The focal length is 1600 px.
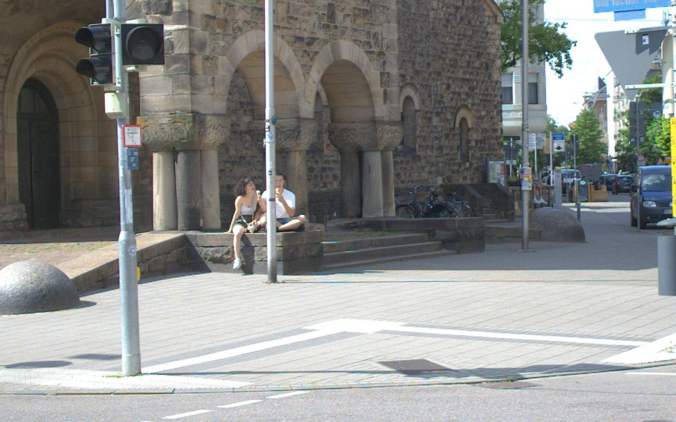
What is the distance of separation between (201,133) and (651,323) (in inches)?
385

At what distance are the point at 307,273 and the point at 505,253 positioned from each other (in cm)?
598

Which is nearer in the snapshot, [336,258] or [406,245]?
[336,258]

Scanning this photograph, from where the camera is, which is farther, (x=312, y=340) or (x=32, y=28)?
(x=32, y=28)

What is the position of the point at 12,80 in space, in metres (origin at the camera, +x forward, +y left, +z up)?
(29.38, 5.93, 2.36)

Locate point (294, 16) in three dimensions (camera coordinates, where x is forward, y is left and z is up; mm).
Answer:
(27567, 749, 3325)

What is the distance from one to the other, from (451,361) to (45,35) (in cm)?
1724

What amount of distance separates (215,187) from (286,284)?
157 inches

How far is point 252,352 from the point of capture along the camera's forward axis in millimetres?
15840

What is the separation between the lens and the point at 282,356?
15.5m

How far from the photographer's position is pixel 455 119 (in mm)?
48515

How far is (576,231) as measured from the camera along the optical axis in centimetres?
3498

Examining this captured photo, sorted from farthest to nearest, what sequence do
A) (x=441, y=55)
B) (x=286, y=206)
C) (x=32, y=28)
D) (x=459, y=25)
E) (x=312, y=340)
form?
(x=459, y=25) → (x=441, y=55) → (x=32, y=28) → (x=286, y=206) → (x=312, y=340)

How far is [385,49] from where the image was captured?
3023 cm

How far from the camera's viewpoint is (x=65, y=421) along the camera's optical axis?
11.5 m

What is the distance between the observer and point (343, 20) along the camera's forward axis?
29.0 m

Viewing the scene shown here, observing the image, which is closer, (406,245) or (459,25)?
(406,245)

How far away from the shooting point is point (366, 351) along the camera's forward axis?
1576 centimetres

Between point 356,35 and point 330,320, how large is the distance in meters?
11.8

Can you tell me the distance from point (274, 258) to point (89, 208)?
8.68 meters

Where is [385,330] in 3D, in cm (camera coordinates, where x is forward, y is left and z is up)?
(1740, -52, -128)

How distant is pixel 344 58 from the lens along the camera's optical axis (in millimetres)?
28994

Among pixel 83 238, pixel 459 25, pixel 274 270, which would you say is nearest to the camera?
pixel 274 270
